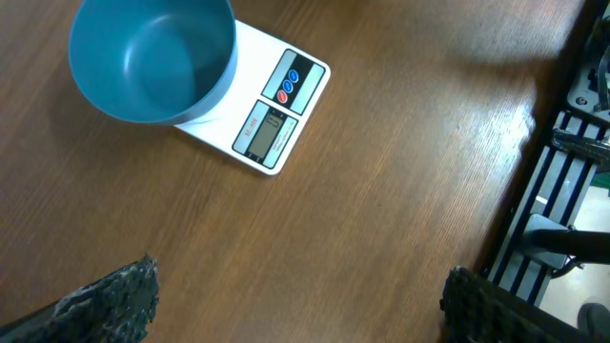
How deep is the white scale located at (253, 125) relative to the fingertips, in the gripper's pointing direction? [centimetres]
The white scale located at (253, 125) is 28.2 cm ahead.
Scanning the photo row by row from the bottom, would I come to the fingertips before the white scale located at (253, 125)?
Yes.
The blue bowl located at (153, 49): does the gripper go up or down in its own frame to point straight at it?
In gripper coordinates, the vertical direction toward the blue bowl located at (153, 49) is up.
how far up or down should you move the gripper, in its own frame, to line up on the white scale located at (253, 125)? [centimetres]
The up/down move of the end effector in its own frame that lines it up with the white scale located at (253, 125) is 3.9 cm down.
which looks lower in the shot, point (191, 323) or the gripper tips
In the shot, point (191, 323) appears lower than the gripper tips.
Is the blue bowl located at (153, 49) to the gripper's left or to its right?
It's left for the blue bowl located at (153, 49).
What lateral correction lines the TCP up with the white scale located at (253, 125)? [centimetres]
Probably 6.2 cm to the left.
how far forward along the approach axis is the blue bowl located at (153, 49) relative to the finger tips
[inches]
12.5 in ahead.
